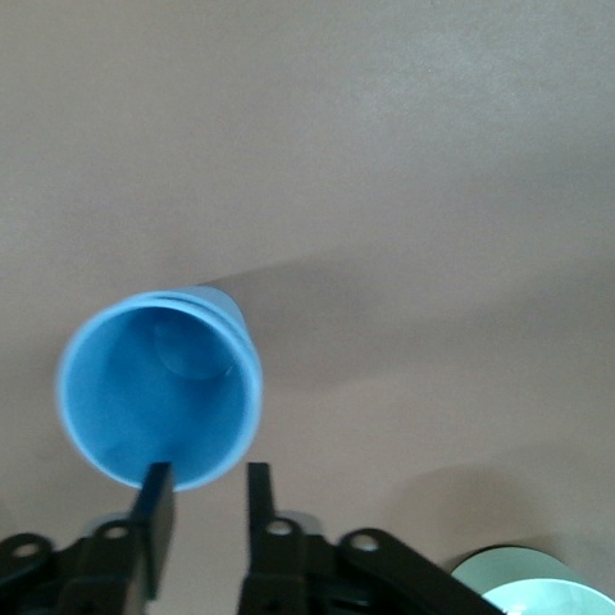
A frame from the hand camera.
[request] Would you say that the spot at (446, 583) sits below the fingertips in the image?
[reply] Yes.
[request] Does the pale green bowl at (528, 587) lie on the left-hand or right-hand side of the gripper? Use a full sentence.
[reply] To grasp the pale green bowl at (528, 587), the jaws have to slide right.
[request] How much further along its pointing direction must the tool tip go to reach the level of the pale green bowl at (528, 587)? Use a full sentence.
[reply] To be level with the pale green bowl at (528, 587), the gripper must still advance 12.5 cm.
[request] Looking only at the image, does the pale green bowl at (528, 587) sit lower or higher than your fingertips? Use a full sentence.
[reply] The pale green bowl at (528, 587) is lower in the image.
